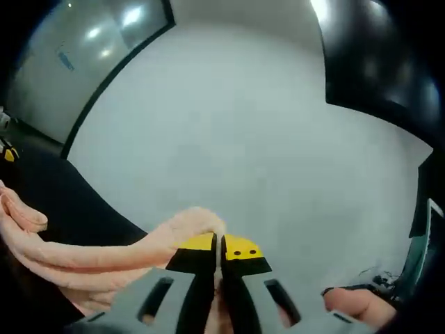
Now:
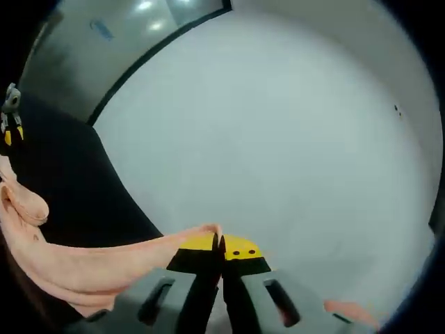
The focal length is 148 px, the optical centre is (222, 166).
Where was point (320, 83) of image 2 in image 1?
[261, 74]
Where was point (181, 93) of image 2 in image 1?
[144, 110]
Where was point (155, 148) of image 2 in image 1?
[131, 163]
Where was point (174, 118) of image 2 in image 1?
[141, 133]
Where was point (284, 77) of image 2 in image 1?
[228, 77]
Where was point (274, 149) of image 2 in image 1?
[232, 137]
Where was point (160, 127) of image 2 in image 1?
[131, 144]
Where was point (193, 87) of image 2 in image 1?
[153, 103]
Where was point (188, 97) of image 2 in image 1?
[150, 113]
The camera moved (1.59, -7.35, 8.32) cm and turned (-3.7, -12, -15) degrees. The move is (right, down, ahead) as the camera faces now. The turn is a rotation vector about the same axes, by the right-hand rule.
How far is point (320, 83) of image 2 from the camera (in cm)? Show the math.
In image 1: (261, 74)
Lens distortion: too large to triangulate
Depth by eye ≈ 53.5 cm
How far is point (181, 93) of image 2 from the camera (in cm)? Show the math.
In image 1: (144, 110)
Lens distortion: too large to triangulate
Depth by eye ≈ 63.5 cm
